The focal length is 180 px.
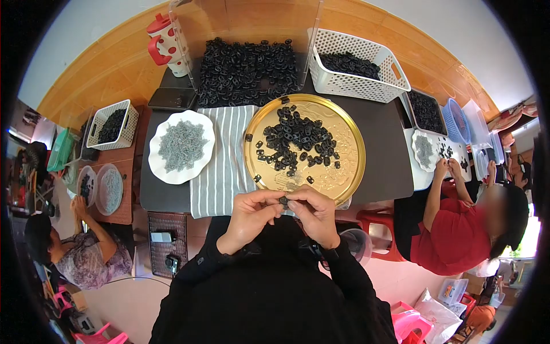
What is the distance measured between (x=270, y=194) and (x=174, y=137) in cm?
28.3

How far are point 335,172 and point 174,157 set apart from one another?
15.58 inches

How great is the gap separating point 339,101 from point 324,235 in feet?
1.445

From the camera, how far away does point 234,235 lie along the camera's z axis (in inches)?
11.02

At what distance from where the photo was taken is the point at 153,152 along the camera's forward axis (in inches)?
14.69

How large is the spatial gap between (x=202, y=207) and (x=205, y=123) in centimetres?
20.1

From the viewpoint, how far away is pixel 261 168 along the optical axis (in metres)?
0.399

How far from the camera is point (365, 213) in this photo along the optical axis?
3.518 ft

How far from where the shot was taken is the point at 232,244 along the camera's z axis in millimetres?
282

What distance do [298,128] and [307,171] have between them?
10.4 centimetres

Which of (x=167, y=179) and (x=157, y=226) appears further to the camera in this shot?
(x=157, y=226)

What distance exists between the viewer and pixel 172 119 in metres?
0.391

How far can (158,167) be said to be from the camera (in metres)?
0.368

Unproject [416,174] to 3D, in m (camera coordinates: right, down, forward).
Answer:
(0.568, -0.010, 0.544)

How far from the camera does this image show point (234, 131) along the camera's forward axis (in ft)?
1.342

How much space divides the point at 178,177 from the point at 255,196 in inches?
8.35

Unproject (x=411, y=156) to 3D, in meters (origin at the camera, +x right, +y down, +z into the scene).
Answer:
(0.550, -0.084, 0.556)

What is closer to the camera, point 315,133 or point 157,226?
point 315,133

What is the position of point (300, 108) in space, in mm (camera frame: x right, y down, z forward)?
(63, -178, 431)

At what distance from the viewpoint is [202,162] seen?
1.237 ft
